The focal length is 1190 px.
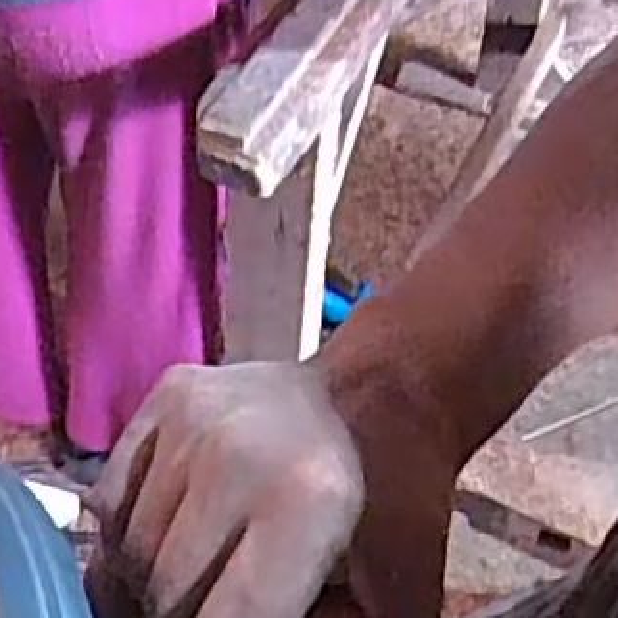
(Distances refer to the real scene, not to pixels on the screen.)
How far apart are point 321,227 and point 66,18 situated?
0.316 metres

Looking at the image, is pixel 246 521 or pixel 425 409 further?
pixel 425 409

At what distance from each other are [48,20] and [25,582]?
2.265ft

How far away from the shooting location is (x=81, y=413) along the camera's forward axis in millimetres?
1524

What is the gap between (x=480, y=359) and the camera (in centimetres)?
39.7

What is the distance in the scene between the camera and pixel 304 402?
357 mm

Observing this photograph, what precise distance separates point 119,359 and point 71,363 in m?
0.112

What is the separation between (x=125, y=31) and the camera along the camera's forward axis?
0.962 m

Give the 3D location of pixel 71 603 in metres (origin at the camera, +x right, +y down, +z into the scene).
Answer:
(-0.062, 0.077, 0.318)

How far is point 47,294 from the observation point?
1.380 m

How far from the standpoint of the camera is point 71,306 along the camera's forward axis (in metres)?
1.388

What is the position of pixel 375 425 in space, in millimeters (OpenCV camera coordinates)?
(20, 35, 366)

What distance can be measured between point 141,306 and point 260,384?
0.923m

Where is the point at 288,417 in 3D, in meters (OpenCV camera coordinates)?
(-0.006, 0.031, 0.346)

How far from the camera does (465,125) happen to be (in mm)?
1977

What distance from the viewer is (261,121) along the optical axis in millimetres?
922

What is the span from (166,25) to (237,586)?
28.80 inches

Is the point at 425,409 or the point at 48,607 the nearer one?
the point at 48,607

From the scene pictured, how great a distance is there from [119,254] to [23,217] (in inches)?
4.78

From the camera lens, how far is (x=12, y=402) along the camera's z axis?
5.039 feet
